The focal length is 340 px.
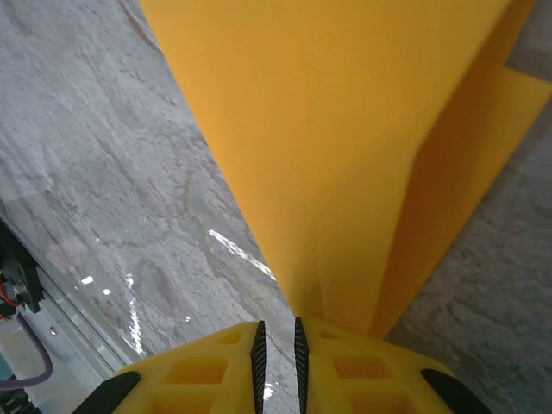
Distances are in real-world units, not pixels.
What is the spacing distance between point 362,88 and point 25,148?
0.222 m

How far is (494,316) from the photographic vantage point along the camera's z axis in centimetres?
6.6

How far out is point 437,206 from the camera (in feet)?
0.214

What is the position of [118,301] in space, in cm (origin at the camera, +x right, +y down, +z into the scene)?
(-9.1, 5.4, 19.3)

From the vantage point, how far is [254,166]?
92mm

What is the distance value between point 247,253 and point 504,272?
68 millimetres

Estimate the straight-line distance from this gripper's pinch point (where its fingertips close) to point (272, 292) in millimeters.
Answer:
16

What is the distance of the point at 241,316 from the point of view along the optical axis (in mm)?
121

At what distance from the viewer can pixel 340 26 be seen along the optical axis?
65 millimetres

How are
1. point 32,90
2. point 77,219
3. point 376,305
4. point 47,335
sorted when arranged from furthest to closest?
1. point 47,335
2. point 77,219
3. point 32,90
4. point 376,305

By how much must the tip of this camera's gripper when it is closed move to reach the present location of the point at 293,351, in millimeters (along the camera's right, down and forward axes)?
(4, 11, 16)

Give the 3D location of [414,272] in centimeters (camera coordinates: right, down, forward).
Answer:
(3.0, 1.4, 7.3)

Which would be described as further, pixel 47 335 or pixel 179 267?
pixel 47 335

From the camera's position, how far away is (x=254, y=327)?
83mm

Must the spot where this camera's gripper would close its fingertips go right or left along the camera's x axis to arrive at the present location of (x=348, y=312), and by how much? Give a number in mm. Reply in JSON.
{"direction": "right", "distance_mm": 17}

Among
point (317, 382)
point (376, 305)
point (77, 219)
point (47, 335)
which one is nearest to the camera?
point (317, 382)

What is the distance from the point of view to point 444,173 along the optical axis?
6.2 centimetres

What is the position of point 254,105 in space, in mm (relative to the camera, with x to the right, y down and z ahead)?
(-6, -26, 85)

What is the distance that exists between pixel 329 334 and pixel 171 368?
0.118ft

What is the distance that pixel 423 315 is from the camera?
76 millimetres

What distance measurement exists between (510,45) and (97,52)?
0.128 m

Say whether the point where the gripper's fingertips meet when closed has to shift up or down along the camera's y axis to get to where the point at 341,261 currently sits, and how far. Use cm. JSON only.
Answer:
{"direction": "up", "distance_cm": 2.2}

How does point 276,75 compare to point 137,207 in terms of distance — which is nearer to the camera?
point 276,75

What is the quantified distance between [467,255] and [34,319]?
443 mm

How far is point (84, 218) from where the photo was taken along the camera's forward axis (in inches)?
7.24

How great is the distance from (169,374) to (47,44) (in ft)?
0.497

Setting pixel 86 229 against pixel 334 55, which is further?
pixel 86 229
